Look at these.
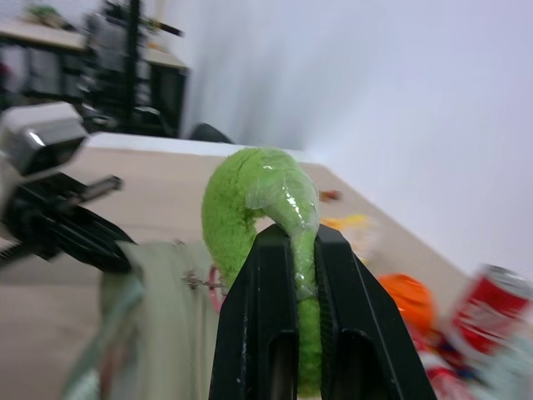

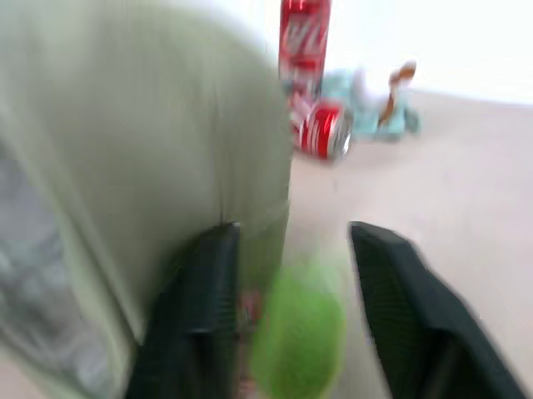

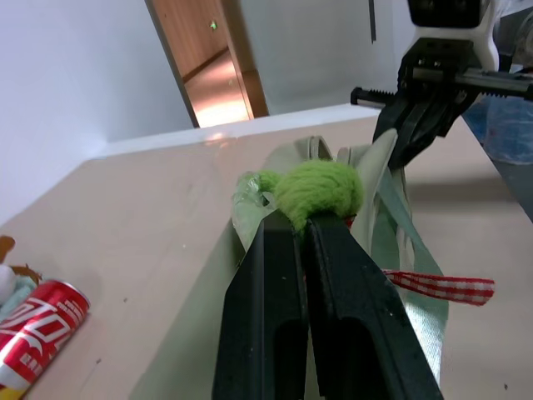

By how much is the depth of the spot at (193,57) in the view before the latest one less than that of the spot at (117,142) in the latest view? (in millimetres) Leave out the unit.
731
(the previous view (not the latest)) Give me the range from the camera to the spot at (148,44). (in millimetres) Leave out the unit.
80
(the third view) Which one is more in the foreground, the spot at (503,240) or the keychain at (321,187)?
keychain at (321,187)
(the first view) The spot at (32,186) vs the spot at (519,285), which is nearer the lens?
spot at (32,186)
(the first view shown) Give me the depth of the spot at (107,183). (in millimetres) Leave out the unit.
271
